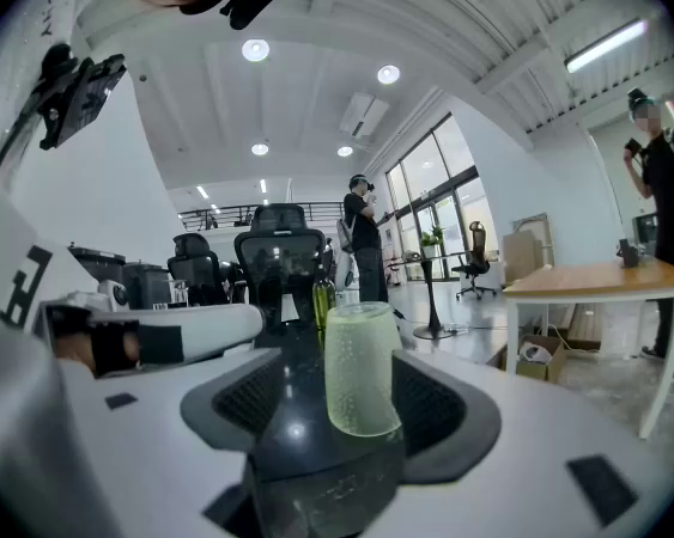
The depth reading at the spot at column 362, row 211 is 68.2 inches.
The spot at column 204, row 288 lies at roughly 40.3 inches from the camera.
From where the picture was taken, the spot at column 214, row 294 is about 42.0 inches away.
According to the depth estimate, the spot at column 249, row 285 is 36.9 inches from the camera.
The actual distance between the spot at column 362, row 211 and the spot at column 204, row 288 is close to 59.3 inches.
